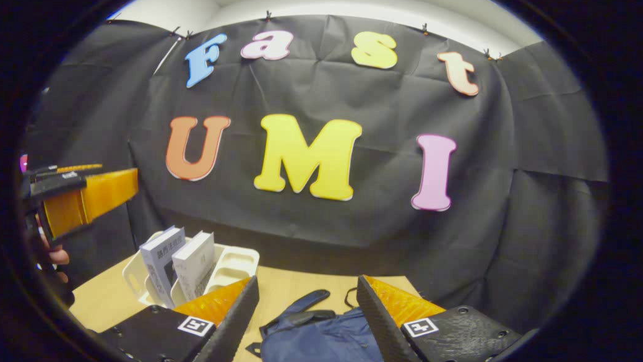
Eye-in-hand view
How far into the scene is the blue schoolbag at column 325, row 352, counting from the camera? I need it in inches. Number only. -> 13
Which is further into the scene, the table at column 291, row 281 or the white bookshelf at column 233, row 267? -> table
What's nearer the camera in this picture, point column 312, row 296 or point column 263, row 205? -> point column 312, row 296
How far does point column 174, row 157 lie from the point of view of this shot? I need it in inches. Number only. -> 27
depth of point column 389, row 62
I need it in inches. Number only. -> 24
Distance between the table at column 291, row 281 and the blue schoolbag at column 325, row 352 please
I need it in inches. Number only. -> 15
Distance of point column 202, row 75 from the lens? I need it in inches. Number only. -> 27
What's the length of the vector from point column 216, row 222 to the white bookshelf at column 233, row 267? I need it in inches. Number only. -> 13
